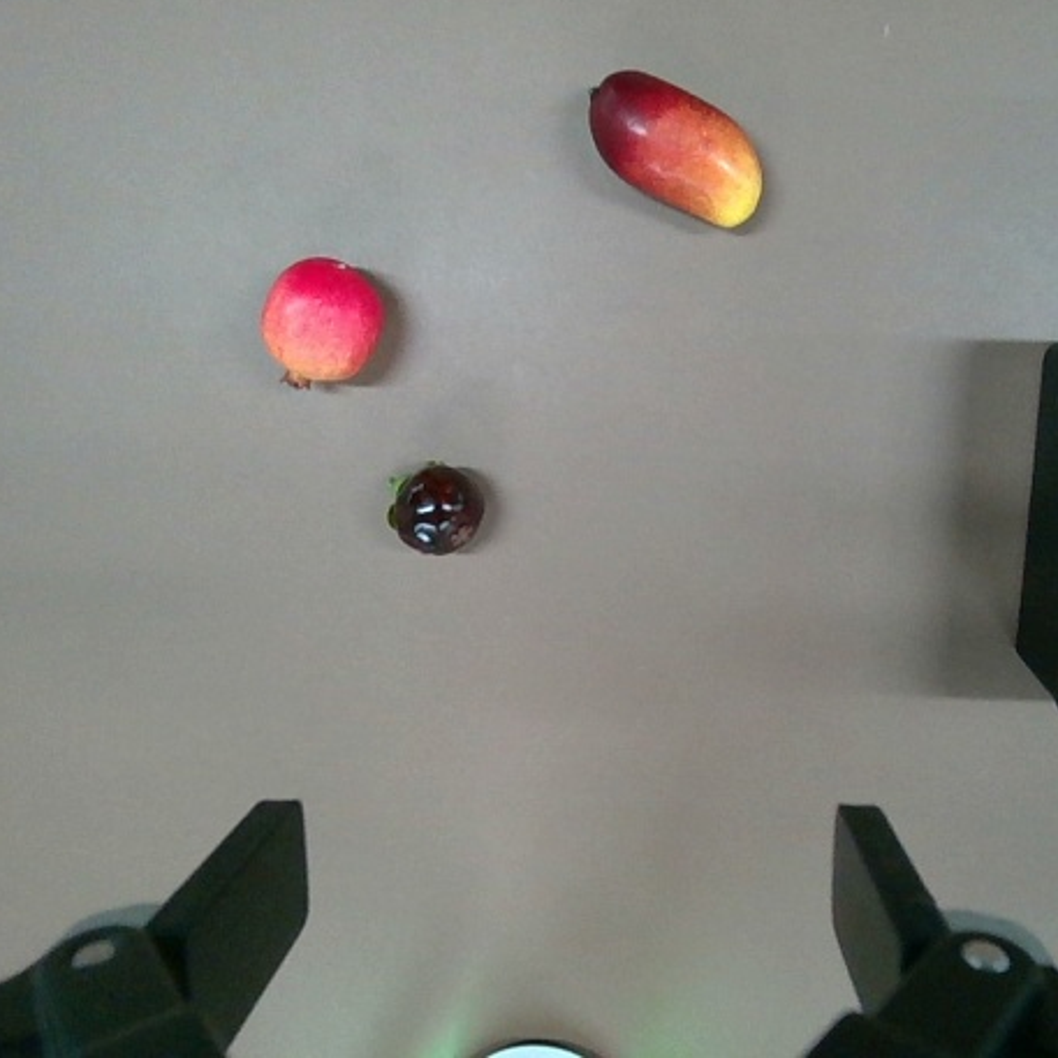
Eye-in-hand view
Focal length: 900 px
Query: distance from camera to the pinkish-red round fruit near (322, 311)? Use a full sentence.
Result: From the lens, the pinkish-red round fruit near (322, 311) is about 55.7 cm away.
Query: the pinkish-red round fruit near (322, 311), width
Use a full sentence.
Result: A grasp on the pinkish-red round fruit near (322, 311) requires a jaw opening of about 7.7 cm.
